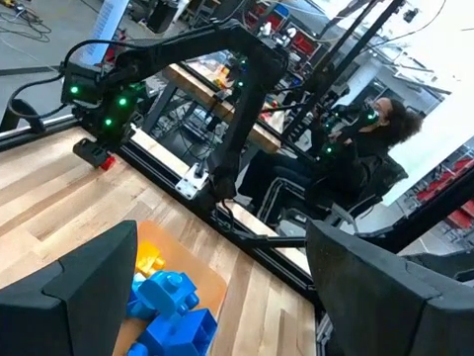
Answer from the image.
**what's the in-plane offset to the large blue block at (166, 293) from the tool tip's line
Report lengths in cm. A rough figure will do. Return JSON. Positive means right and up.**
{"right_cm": -5, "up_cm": -25}

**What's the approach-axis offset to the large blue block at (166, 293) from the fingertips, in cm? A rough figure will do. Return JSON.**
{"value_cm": 28}

